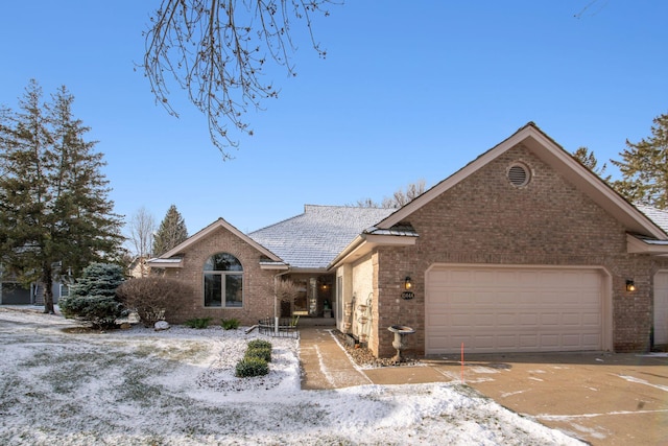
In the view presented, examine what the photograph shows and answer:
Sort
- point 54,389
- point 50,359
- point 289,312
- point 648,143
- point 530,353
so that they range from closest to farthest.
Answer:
1. point 54,389
2. point 50,359
3. point 530,353
4. point 289,312
5. point 648,143

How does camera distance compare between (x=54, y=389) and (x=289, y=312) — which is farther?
(x=289, y=312)

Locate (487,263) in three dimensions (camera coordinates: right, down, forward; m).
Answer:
(3.87, 1.02, 10.64)

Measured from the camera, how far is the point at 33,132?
21484 millimetres

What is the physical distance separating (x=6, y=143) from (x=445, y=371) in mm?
23195

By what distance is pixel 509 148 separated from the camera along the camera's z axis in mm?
10844

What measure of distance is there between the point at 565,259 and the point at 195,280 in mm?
13118

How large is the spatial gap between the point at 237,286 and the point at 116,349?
21.7 feet

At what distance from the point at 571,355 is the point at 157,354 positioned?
10483mm

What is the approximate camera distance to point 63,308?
1496cm

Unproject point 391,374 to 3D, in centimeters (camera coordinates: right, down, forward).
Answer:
(117, 307, 859)

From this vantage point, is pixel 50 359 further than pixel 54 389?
Yes

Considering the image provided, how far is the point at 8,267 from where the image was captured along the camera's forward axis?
20.4 meters

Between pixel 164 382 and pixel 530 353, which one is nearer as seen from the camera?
pixel 164 382

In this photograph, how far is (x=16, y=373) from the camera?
777cm

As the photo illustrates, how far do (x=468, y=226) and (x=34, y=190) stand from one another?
21190 millimetres

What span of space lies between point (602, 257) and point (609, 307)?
4.42 feet

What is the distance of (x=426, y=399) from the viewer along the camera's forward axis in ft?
22.3

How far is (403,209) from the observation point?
1024 cm

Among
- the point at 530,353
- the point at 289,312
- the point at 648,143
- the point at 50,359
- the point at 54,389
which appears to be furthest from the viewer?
the point at 648,143

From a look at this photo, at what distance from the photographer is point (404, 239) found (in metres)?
9.91

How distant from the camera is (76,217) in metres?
21.1

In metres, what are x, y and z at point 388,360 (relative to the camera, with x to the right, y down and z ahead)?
(1.27, 3.19, 9.79)
